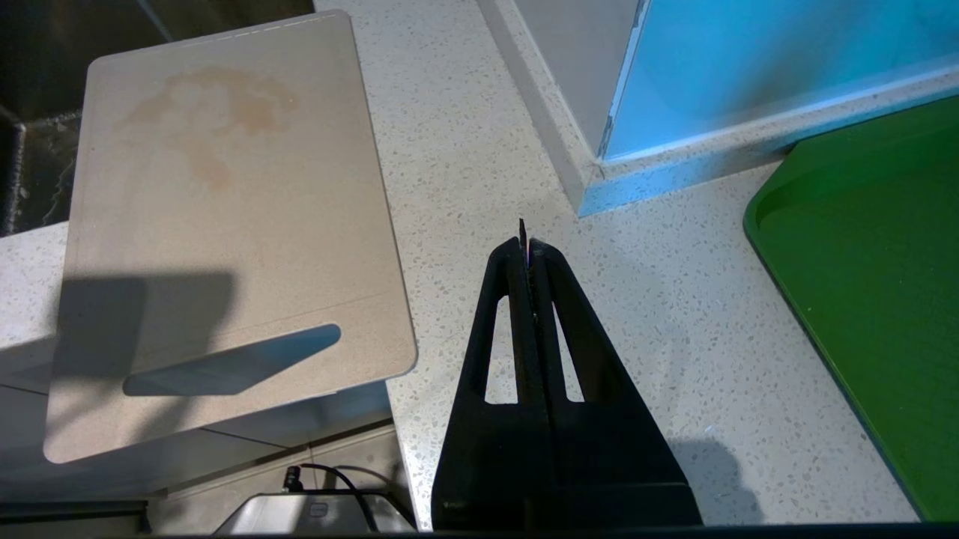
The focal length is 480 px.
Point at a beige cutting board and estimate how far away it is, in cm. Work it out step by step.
Pixel: (231, 244)
Edges: (65, 263), (385, 197)
Size in the image = √((385 - 65)² + (263 - 197)²) = 327 px
Actual size ≈ 25.8 cm
Depth = focal length · actual size / size in the image = 480 · 25.8 / 327 = 37.9 cm
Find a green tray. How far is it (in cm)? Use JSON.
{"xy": [854, 208], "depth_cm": 37.2}
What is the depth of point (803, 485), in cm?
29.6
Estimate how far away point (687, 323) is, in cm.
34.1
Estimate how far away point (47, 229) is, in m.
0.391
